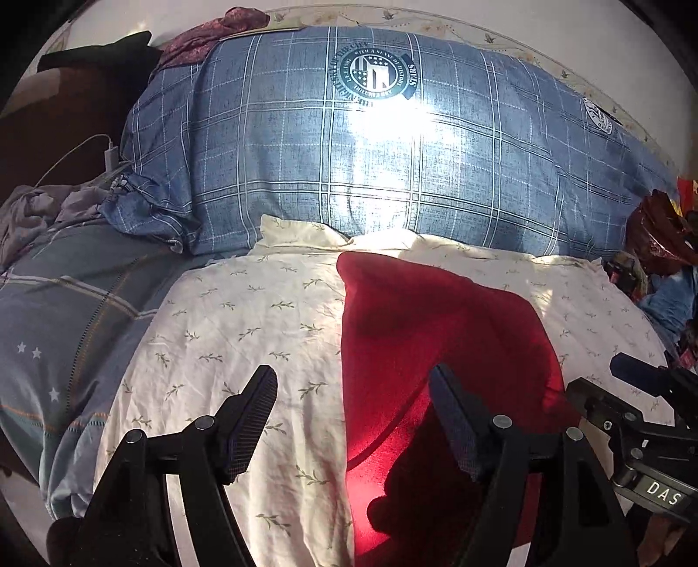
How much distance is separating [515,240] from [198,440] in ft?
1.83

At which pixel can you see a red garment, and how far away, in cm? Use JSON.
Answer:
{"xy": [441, 349], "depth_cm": 18.4}

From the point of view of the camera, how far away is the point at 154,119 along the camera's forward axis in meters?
0.35

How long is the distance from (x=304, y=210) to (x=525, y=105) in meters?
0.49

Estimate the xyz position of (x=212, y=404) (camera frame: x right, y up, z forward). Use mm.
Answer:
(-121, -93, 203)

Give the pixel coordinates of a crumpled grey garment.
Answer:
(39, 209)

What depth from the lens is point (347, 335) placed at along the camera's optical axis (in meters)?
0.20

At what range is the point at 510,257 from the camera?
439mm

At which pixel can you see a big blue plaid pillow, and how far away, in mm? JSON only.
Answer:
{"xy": [371, 152], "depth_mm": 405}

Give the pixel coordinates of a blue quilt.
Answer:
(65, 327)

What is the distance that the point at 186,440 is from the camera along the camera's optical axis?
0.06 m

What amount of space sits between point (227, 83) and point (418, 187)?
0.41 metres

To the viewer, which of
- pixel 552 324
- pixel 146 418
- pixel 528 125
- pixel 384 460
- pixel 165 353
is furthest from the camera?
pixel 528 125

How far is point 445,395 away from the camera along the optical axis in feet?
0.31

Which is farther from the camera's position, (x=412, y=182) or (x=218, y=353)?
(x=412, y=182)

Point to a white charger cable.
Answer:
(109, 152)

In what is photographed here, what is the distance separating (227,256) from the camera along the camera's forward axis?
0.45 metres

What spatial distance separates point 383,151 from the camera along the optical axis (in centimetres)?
40.5

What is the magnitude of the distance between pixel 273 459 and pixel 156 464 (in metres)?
0.14

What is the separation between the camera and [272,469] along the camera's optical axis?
0.17 metres

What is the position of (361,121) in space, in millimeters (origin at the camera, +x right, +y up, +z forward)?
(19, 295, 385)

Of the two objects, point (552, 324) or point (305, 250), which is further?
point (305, 250)
